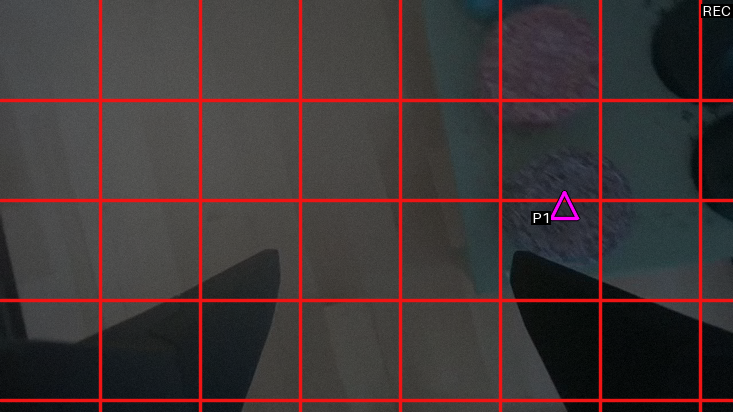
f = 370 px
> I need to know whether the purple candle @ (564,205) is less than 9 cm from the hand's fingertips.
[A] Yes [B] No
[B]
